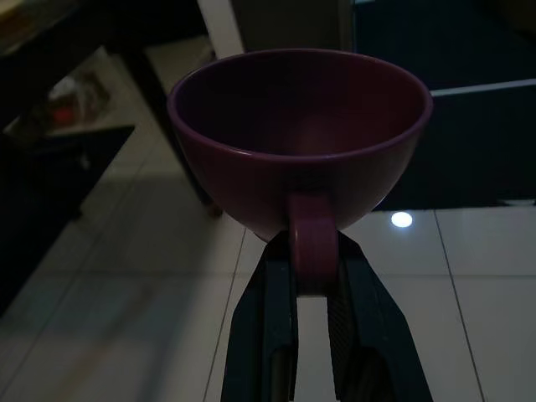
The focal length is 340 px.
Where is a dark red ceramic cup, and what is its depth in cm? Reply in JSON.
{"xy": [298, 137], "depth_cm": 17.6}
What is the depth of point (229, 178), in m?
0.097
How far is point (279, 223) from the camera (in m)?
0.107
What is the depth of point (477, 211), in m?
0.877
